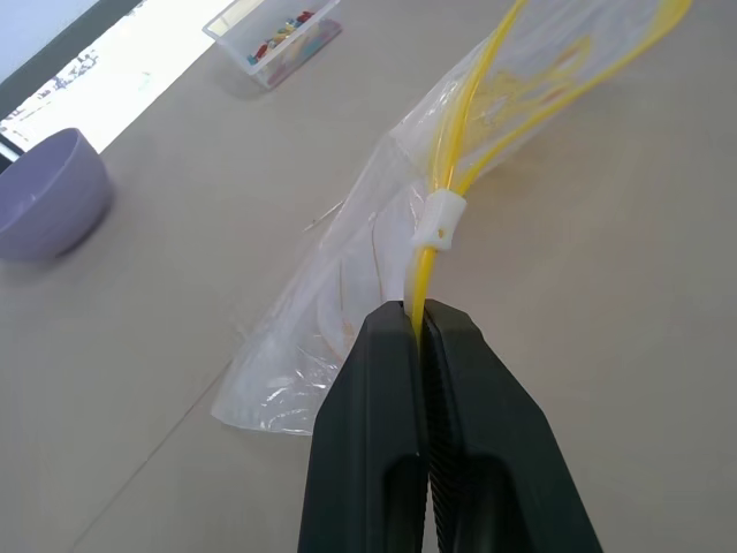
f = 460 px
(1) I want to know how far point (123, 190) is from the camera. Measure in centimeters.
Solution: That's 39.1 cm.
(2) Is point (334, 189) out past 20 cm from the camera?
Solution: yes
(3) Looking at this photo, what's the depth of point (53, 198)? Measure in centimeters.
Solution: 33.0 cm, roughly.
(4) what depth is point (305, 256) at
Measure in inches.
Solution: The depth is 9.3 in.
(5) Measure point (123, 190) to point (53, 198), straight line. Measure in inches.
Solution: Estimated: 2.6 in.
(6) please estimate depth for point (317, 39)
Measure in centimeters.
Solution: The depth is 36.4 cm.
